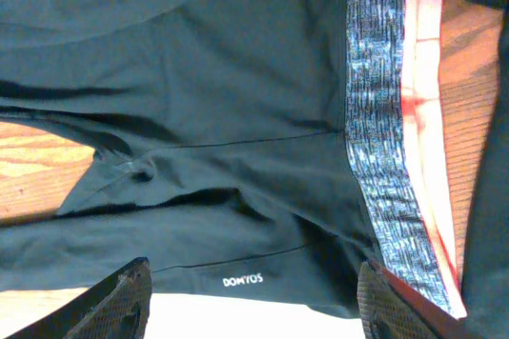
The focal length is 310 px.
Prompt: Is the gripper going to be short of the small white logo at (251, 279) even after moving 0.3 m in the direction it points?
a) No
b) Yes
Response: a) No

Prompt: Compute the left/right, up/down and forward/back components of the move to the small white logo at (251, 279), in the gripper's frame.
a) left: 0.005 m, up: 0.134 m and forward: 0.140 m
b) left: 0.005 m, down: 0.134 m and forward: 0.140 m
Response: b) left: 0.005 m, down: 0.134 m and forward: 0.140 m

